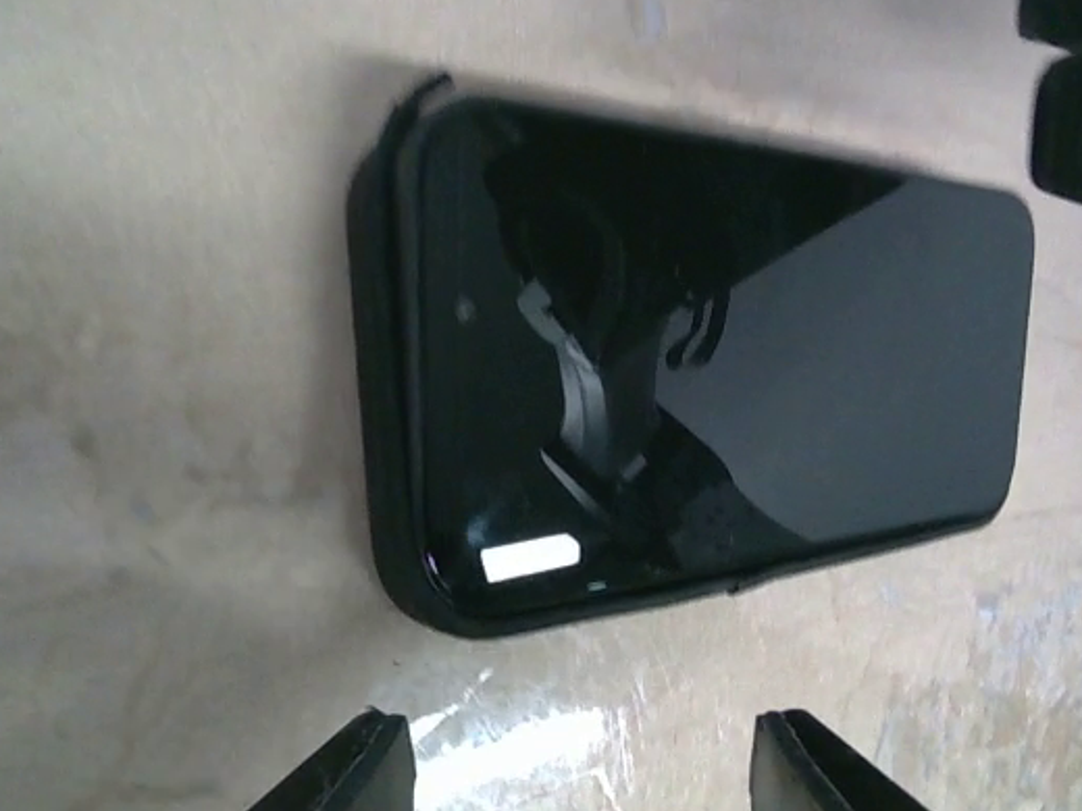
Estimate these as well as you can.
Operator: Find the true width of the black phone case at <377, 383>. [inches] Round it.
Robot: ~3 inches
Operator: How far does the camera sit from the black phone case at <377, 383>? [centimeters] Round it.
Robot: ~11 centimeters
